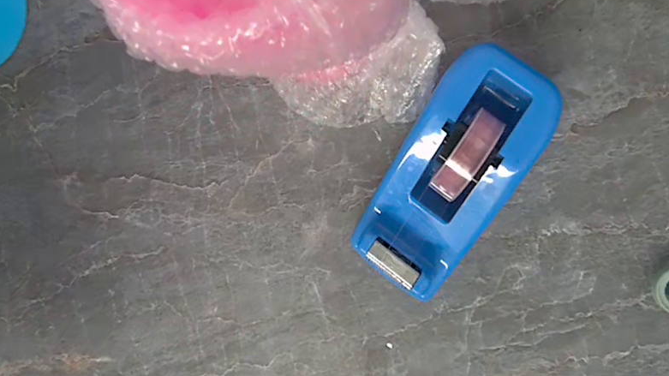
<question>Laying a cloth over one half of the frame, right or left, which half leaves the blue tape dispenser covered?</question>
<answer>right</answer>
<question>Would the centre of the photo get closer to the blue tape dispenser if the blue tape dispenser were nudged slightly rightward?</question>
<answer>no</answer>
